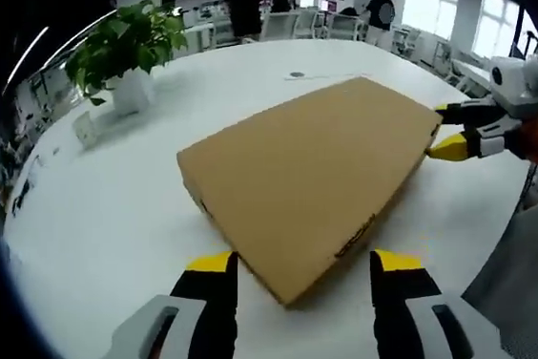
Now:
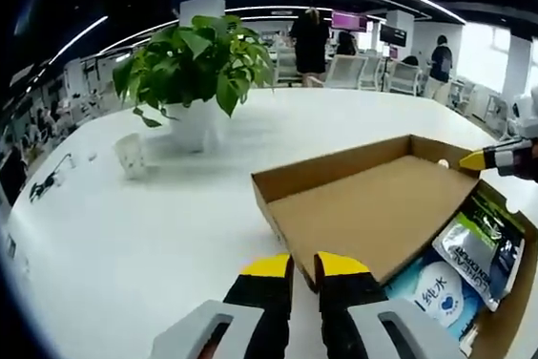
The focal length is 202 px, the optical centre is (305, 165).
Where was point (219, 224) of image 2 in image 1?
[146, 152]
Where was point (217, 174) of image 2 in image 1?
[147, 123]
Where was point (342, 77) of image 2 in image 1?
[277, 34]
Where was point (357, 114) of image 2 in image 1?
[271, 57]
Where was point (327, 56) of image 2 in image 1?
[262, 17]
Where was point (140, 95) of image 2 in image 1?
[86, 79]
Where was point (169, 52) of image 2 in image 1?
[105, 41]
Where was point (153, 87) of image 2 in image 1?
[95, 70]
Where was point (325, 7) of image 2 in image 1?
out of view
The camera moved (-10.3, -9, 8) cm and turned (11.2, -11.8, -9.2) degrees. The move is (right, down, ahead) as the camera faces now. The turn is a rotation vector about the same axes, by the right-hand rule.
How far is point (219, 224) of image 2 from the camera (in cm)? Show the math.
Same point in image 1: (146, 152)
Lens distortion: too large to triangulate
Depth by eye ≈ 26.5 cm
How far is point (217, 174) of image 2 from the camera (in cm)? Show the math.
Same point in image 1: (147, 123)
Lens distortion: too large to triangulate
Depth by eye ≈ 36.1 cm
